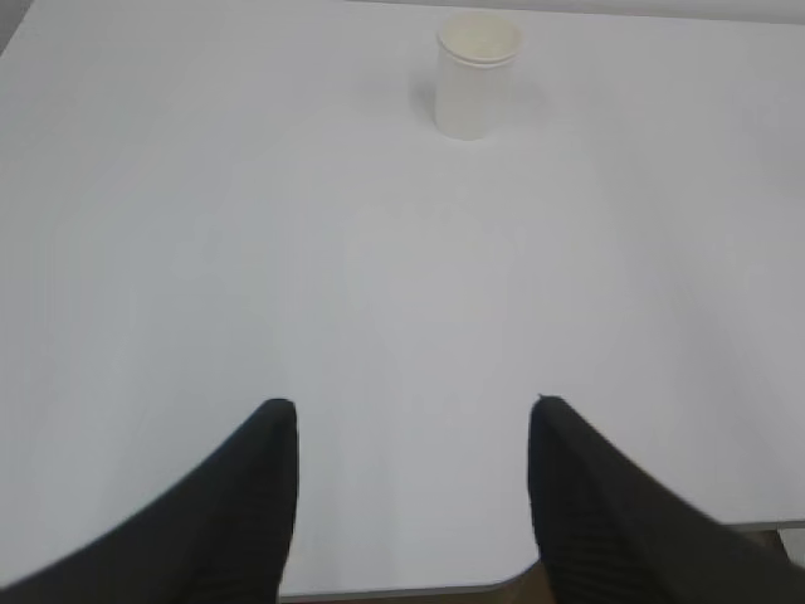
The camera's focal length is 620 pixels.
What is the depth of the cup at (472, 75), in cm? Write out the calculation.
Actual size ≈ 5.8 cm
Edge pixels: (438, 74), (509, 77)
Size in pixels = √((509 - 438)² + (77 - 74)²) = 71 px
Distance from the camera = focal length × actual size / size in pixels = 620 × 5.8 / 71 = 50.6 cm
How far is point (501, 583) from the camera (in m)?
0.33
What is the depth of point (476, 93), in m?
0.51
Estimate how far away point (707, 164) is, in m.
0.55
